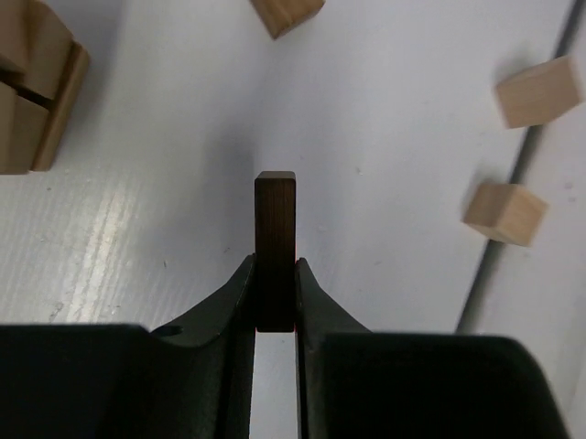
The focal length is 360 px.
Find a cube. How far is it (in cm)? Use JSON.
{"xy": [505, 212], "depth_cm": 21.1}
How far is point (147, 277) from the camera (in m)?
0.19
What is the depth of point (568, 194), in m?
0.26
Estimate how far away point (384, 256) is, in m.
0.22
